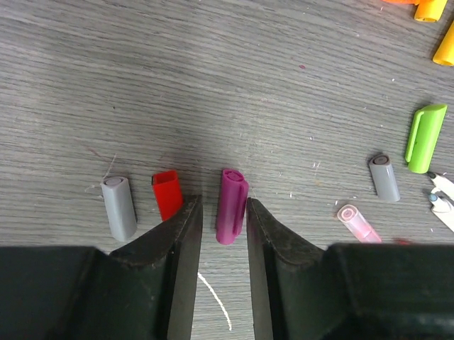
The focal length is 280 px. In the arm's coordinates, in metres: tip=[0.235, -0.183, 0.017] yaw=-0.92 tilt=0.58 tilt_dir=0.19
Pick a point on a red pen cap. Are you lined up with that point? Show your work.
Red pen cap: pixel (164, 182)
Spot straight below the gripper: (223, 202)
Error right in the image: about -0.030 m
Error up in the image: about 0.017 m
Image right, in the arm's axes = (cos(yaw), sin(yaw)) = (cos(-0.92), sin(-0.92)) = (0.606, -0.796)
Image up, in the arm's axes = (-sin(yaw), cos(yaw)) = (0.796, 0.606)
Move = error right * image right + error up * image up = -0.030 * (0.606, -0.796) + 0.017 * (0.796, 0.606) = (-0.005, 0.034) m
Goal = tip + move = (0.235, -0.183) + (-0.005, 0.034) = (0.230, -0.149) m
Distance to move = sqrt((-0.005)^2 + 0.034^2) = 0.034 m
Lined up (within 0.02 m)? 0.034 >= 0.02, so no
